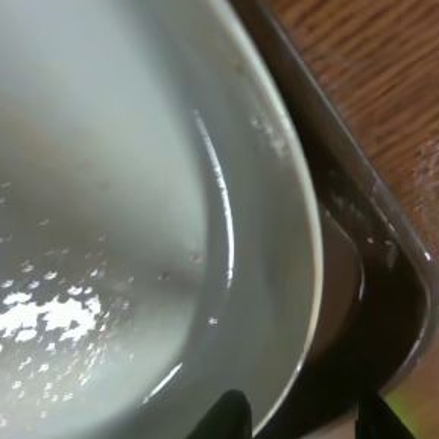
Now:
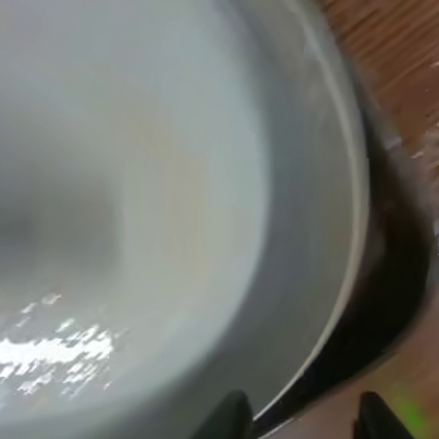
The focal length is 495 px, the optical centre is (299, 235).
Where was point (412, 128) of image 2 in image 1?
[411, 136]
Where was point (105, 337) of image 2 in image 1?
[19, 374]
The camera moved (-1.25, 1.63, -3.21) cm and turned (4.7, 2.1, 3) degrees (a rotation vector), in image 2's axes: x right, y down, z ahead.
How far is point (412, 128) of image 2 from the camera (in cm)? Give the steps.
Same point in image 1: (411, 136)
Lens distortion: small
Corrected for the turn = (411, 136) rotated by (-4.7, -2.1, -3) degrees = (387, 173)
Shift in y = 173 − 128 = 45 px
Pixels from centre = 173 − 235 = -62 px
Depth = (focal length × move down − pixels from centre × move ahead) / shift = (495 × 1.63 − (-62) × (-3.21)) / 45 = (806.85 − 199.02) / 45 = 607.83 / 45 = 13.5 cm
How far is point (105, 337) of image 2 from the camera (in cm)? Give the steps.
Same point in image 1: (19, 374)
Lens distortion: small
Corrected for the turn = (19, 374) rotated by (-4.7, -2.1, -3) degrees = (-5, 438)
Shift in x = -5 − 105 = -110 px
Pixels from centre = -5 − 299 = -304 px
Depth = (focal length × move right − pixels from centre × move ahead) / shift = (495 × (-1.25) − (-304) × (-3.21)) / (-110) = (-618.75 − 975.84) / (-110) = -1594.59 / (-110) = 14.5 cm
